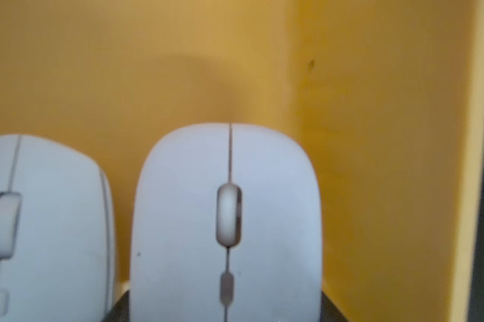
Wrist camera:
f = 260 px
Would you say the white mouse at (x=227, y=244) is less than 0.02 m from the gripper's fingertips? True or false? False
